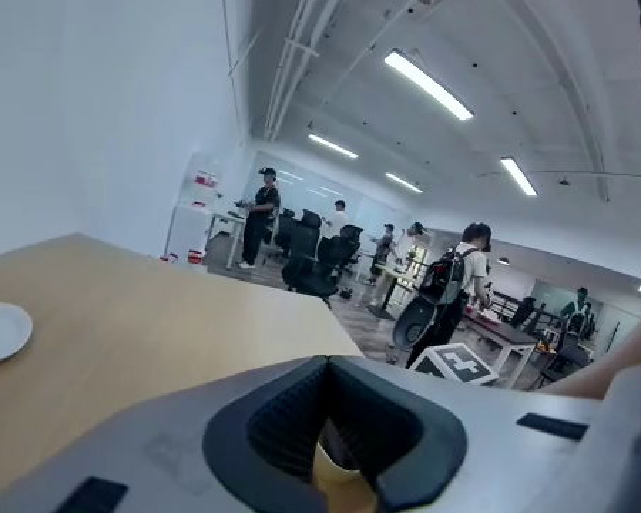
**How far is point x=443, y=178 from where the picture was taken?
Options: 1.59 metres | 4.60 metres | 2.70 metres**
4.60 metres

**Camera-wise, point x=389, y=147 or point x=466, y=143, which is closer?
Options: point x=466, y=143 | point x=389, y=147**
point x=466, y=143

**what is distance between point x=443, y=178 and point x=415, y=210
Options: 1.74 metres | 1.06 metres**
1.06 metres

